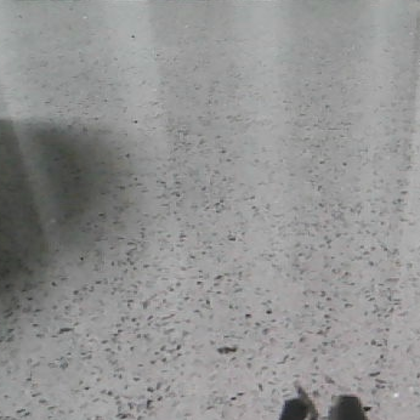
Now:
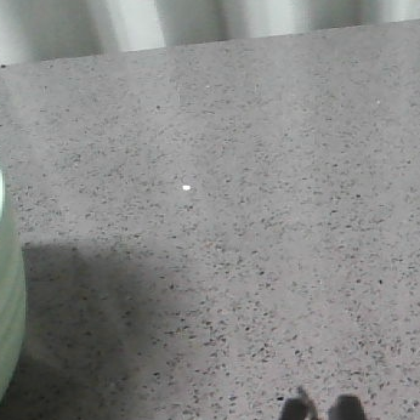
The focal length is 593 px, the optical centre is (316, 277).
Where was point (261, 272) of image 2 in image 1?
[222, 151]
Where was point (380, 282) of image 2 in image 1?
[343, 164]
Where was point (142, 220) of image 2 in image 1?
[104, 109]
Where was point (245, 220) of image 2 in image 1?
[211, 115]
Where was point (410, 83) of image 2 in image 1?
[386, 37]
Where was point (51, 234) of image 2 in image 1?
[7, 113]
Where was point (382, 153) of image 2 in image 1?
[354, 80]
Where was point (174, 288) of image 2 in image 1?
[130, 156]
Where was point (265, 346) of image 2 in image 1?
[219, 201]
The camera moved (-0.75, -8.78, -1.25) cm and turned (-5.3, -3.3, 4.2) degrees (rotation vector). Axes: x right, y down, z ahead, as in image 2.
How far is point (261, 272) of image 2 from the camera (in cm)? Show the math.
Same point in image 1: (222, 151)
Lens distortion: small
Without the rotation = (222, 151) rotated by (5.3, 3.3, -4.2) degrees = (244, 100)
Parallax in y = 100 - 272 = -172 px
Pixels from centre = 100 - 277 = -177 px
Depth = (focal length · move down - pixels from centre · move ahead) / parallax = (593 · (-8.78) - (-177) · (-1.25)) / (-172) = (-5206.54 - 221.25) / (-172) = -5427.79 / (-172) = 31.6 cm
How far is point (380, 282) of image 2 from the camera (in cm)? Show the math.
Same point in image 1: (343, 164)
Lens distortion: small
Without the rotation = (343, 164) rotated by (5.3, 3.3, -4.2) degrees = (368, 102)
Parallax in y = 102 - 282 = -180 px
Pixels from centre = 102 - 277 = -175 px
Depth = (focal length · move down - pixels from centre · move ahead) / parallax = (593 · (-8.78) - (-175) · (-1.25)) / (-180) = (-5206.54 - 218.75) / (-180) = -5425.29 / (-180) = 30.1 cm
